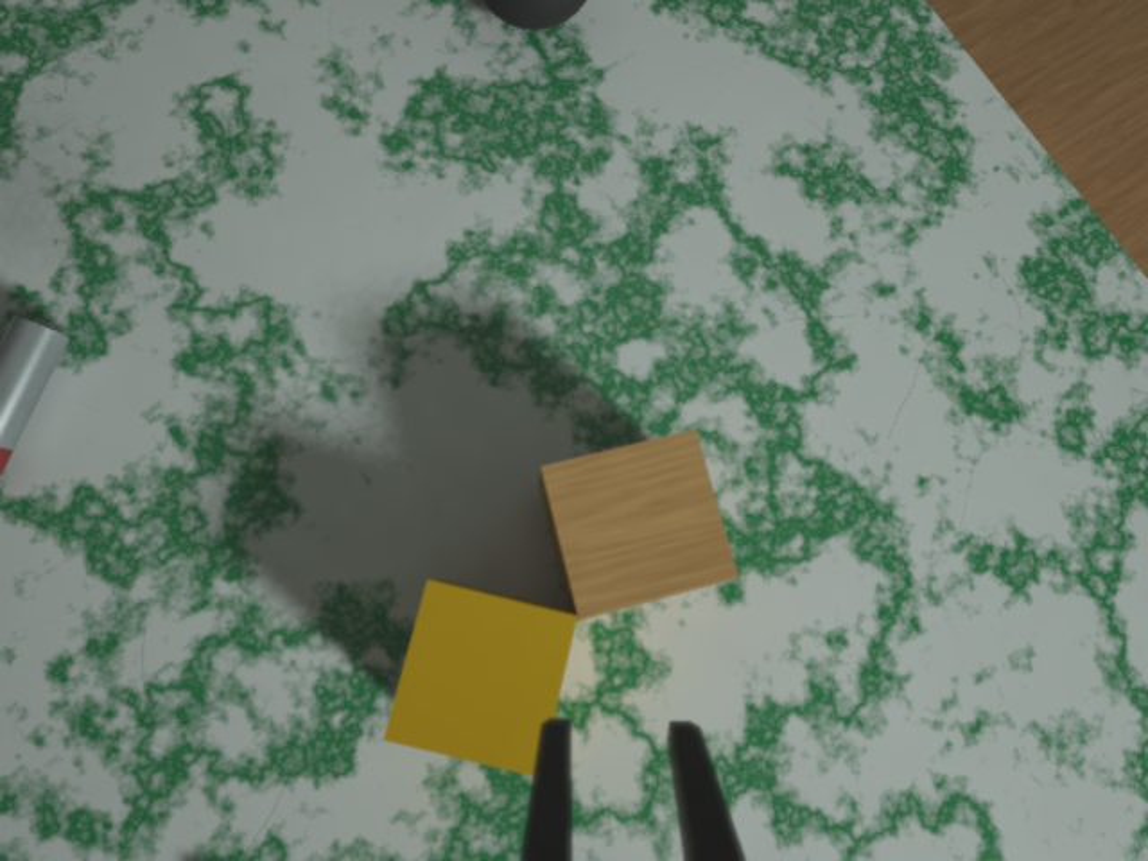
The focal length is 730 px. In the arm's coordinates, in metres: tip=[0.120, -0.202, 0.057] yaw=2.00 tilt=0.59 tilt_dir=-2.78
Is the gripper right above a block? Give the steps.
Block: pixel (481, 675)
Going straight down, the gripper lands at: (575, 659)
Error right in the picture ≈ -0.025 m
Error up in the picture ≈ -0.001 m
Picture right, in the arm's axes = (cos(yaw), sin(yaw)) = (cos(2.00), sin(2.00)) = (-0.416, 0.909)
Picture up, in the arm's axes = (-sin(yaw), cos(yaw)) = (-0.909, -0.416)
Move = error right × picture right + error up × picture up = -0.025 × (-0.416, 0.909) + (-0.001) × (-0.909, -0.416) = (0.011, -0.022) m
New position = tip + move = (0.120, -0.202) + (0.011, -0.022) = (0.131, -0.224) m
Distance to move = √(0.011² + (-0.022)²) = 0.025 m
Lined up (within 0.02 m)? 0.025 ≥ 0.02, so no
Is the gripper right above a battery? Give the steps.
Battery: pixel (24, 375)
Going straight down, the gripper lands at: (575, 659)
Error right in the picture ≈ -0.157 m
Error up in the picture ≈ 0.075 m
Picture right, in the arm's axes = (cos(yaw), sin(yaw)) = (cos(2.00), sin(2.00)) = (-0.416, 0.909)
Picture up, in the arm's axes = (-sin(yaw), cos(yaw)) = (-0.909, -0.416)
Move = error right × picture right + error up × picture up = -0.157 × (-0.416, 0.909) + 0.075 × (-0.909, -0.416) = (-0.003, -0.174) m
New position = tip + move = (0.120, -0.202) + (-0.003, -0.174) = (0.117, -0.376) m
Distance to move = √((-0.003)² + (-0.174)²) = 0.174 m
Lined up (within 0.02 m)? 0.174 ≥ 0.02, so no
